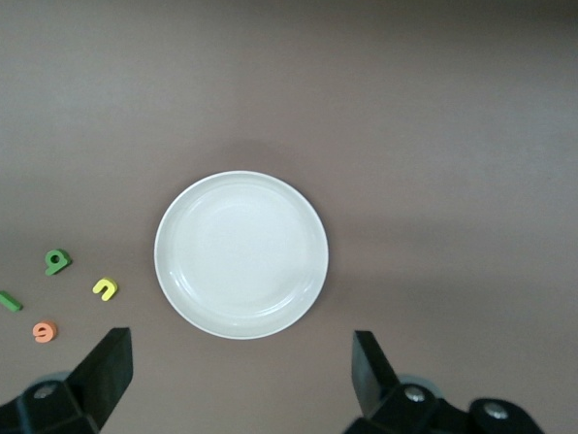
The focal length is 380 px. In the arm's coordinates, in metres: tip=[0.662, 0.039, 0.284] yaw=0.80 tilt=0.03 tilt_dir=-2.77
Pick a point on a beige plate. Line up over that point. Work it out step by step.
Beige plate: pixel (240, 254)
Where the gripper would land: (264, 228)
Error right in the picture ≈ -0.029 m
Error up in the picture ≈ -0.032 m
Picture right, in the arm's axes = (cos(yaw), sin(yaw)) = (cos(0.80), sin(0.80)) = (0.697, 0.717)
Picture up, in the arm's axes = (-sin(yaw), cos(yaw)) = (-0.717, 0.697)
Move = error right × picture right + error up × picture up = -0.029 × (0.697, 0.717) + (-0.032) × (-0.717, 0.697) = (0.003, -0.043) m
New position = tip + move = (0.662, 0.039) + (0.003, -0.043) = (0.665, -0.004) m
Length of the move = √(0.003² + (-0.043)²) = 0.043 m
Already lined up (within 0.02 m)? 0.043 ≥ 0.02, so no
